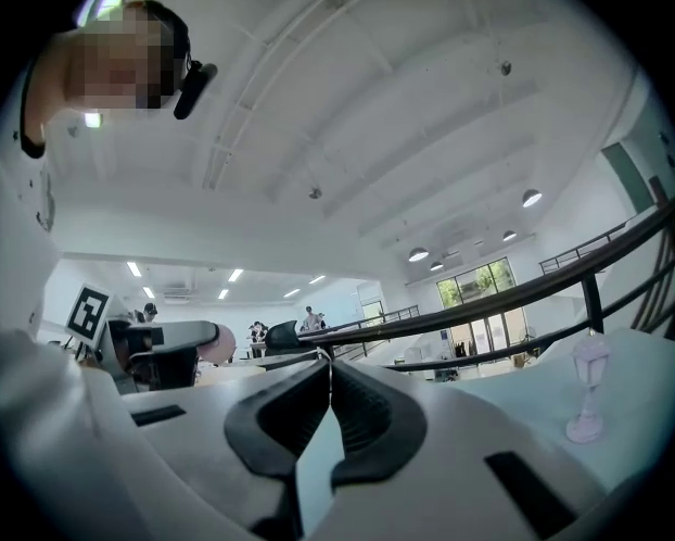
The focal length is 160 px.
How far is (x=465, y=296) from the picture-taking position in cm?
533.4

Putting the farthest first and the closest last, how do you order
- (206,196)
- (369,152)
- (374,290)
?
(374,290), (369,152), (206,196)

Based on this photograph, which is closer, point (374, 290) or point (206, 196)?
point (206, 196)

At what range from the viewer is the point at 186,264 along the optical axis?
1.702m

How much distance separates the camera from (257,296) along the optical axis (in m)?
5.224

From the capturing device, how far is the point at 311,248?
3.403 m

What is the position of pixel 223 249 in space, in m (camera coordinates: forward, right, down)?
(2.040, -1.623, -0.312)

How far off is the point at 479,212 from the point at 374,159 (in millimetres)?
4445

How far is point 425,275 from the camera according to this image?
6114 mm

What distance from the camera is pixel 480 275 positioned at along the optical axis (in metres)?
5.094

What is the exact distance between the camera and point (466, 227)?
5.256 meters

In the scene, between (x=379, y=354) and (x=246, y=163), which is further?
(x=379, y=354)

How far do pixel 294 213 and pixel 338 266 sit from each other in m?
1.550

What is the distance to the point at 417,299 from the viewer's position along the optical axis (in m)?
6.121

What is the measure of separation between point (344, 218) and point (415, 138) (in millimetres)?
2448

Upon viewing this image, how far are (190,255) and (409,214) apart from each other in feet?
16.178

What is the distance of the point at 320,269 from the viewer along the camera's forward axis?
3.426 m

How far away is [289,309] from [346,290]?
2.233m

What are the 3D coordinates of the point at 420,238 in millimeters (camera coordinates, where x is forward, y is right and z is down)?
(5554, 3003, -1171)

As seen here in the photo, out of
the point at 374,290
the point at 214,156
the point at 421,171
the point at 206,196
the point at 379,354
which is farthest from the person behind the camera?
the point at 374,290

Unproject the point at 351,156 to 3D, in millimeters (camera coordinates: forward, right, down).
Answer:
(2546, 242, -1977)

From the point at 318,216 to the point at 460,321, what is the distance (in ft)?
11.970
